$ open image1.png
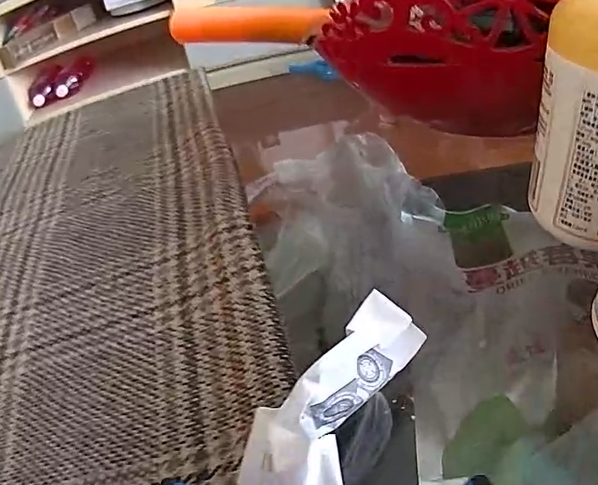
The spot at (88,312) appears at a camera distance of 20 centimeters.
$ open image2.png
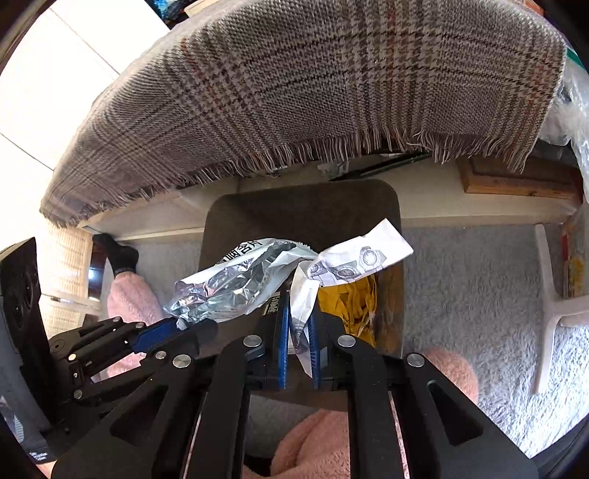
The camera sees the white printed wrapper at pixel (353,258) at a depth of 11 centimeters.
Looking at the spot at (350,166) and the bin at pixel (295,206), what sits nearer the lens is the bin at pixel (295,206).
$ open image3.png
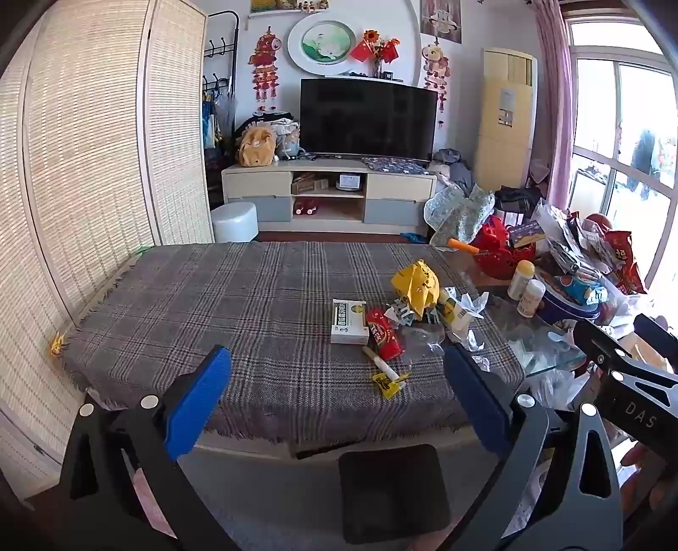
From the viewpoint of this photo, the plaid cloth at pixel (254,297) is 55 centimeters away.
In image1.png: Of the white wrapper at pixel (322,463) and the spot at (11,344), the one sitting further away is the spot at (11,344).
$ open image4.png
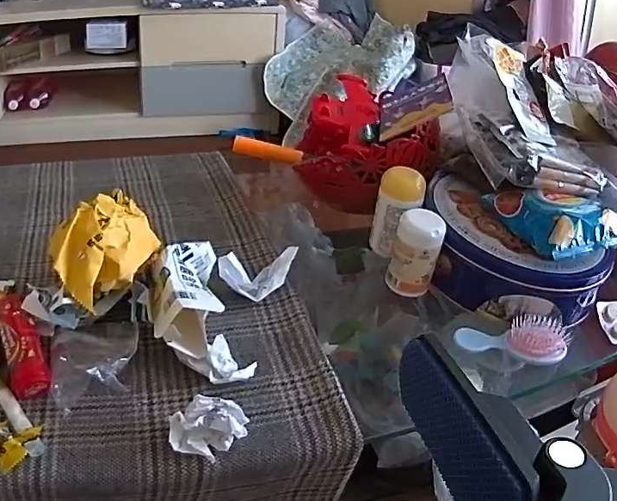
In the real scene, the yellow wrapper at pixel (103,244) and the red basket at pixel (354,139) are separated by 36 centimeters, point to point.
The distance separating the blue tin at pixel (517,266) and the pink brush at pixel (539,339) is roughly 8 centimeters.
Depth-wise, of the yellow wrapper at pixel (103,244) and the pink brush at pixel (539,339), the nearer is the yellow wrapper.
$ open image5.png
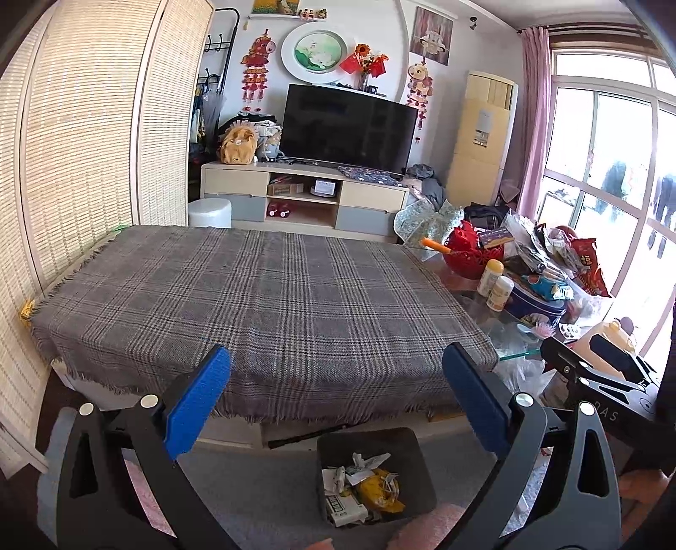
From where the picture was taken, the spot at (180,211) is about 117 centimeters away.
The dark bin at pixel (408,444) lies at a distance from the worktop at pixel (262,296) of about 41 centimeters.
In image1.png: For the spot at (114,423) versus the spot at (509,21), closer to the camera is the spot at (114,423).
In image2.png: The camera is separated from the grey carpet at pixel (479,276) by 30 centimeters.
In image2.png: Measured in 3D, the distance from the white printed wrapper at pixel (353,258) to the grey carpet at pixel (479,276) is 37 centimeters.
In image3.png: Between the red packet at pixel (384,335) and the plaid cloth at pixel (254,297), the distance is 29 centimeters.
